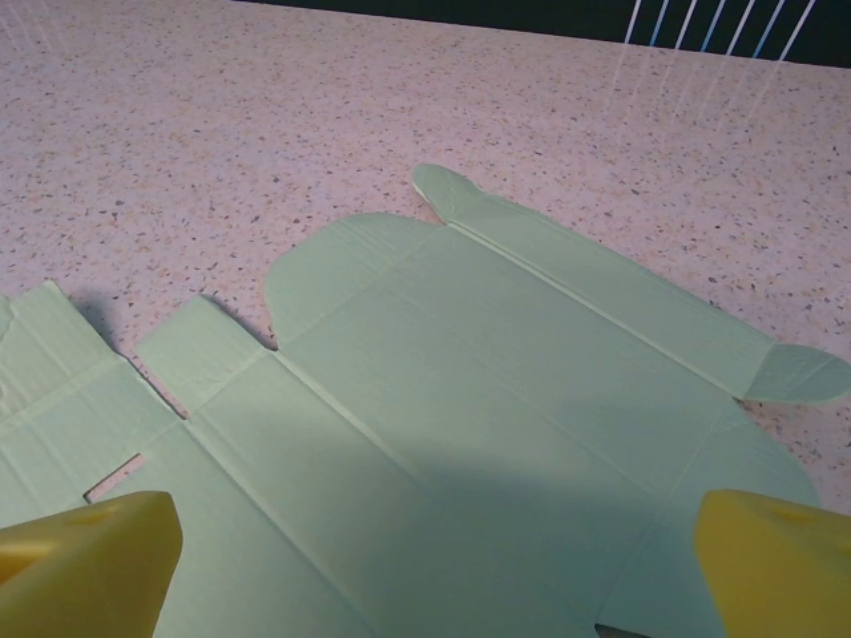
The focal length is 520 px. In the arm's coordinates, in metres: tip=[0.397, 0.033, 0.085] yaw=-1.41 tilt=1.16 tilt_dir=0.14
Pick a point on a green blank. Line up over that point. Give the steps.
Green blank: at (505, 384)
Going straight down, the gripper lands at: (424, 610)
Error right in the image ≈ 0.031 m
Error up in the image ≈ 0.078 m
Image right, in the arm's axes = (cos(yaw), sin(yaw)) = (cos(-1.41), sin(-1.41)) = (0.160, -0.987)
Image up, in the arm's axes = (-sin(yaw), cos(yaw)) = (0.987, 0.160)
Move = error right × image right + error up × image up = 0.031 × (0.160, -0.987) + 0.078 × (0.987, 0.160) = (0.082, -0.018) m
New position = tip + move = (0.397, 0.033) + (0.082, -0.018) = (0.479, 0.015) m
Length of the move = √(0.082² + (-0.018)²) = 0.084 m
Lined up to begin with (within 0.02 m)? 0.084 ≥ 0.02, so no
